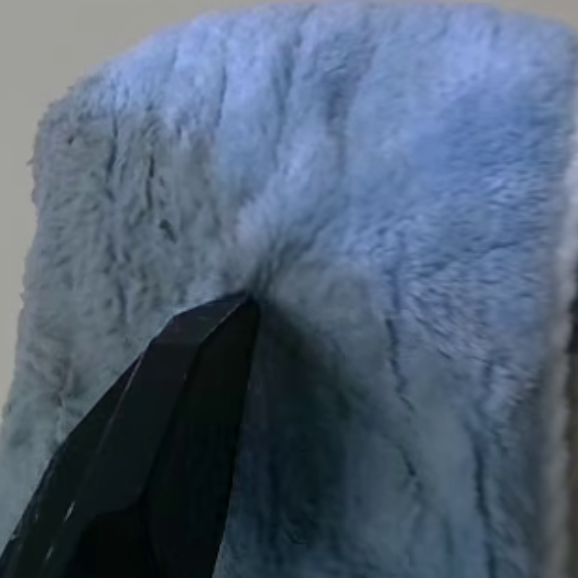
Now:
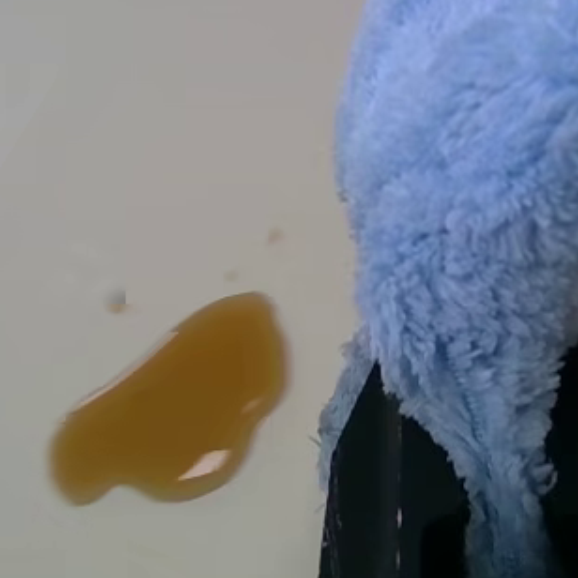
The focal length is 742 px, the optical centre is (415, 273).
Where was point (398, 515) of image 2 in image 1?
on the gripper
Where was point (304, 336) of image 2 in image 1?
out of view
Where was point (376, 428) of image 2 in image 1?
on the gripper
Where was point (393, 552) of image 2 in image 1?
on the gripper
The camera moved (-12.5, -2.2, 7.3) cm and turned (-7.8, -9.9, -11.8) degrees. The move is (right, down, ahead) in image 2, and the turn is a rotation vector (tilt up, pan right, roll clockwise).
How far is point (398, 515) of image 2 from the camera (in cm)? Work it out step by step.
In image 1: it moves with the camera, so can't triangulate
Estimated depth ≈ 7.7 cm
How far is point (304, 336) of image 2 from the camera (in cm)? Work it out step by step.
In image 1: out of view, so can't triangulate
Estimated depth ≈ 13.9 cm
